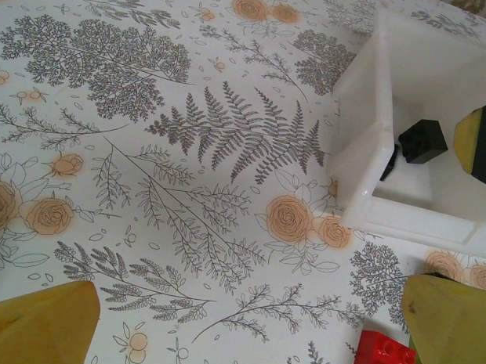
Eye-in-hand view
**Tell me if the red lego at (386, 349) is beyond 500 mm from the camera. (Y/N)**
N

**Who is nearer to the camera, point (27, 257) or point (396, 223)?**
Point (27, 257)

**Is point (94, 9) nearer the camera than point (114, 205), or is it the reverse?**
Point (114, 205)

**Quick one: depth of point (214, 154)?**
257 mm

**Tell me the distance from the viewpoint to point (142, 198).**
230 mm

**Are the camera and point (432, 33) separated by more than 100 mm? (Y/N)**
Y

